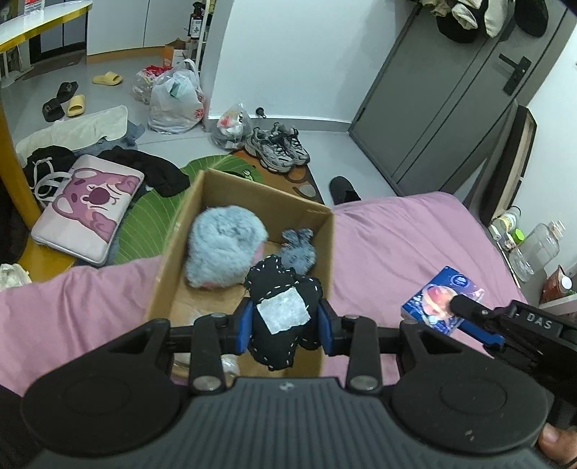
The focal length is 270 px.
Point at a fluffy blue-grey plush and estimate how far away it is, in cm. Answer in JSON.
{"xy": [225, 236], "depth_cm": 26.5}
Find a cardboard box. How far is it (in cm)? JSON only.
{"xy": [281, 210], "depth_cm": 29.7}
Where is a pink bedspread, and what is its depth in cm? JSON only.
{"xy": [391, 243], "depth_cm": 42.2}
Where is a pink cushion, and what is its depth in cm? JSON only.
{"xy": [61, 318], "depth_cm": 21.4}
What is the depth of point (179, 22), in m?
1.40
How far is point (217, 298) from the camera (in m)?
0.29
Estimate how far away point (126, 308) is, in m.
0.25
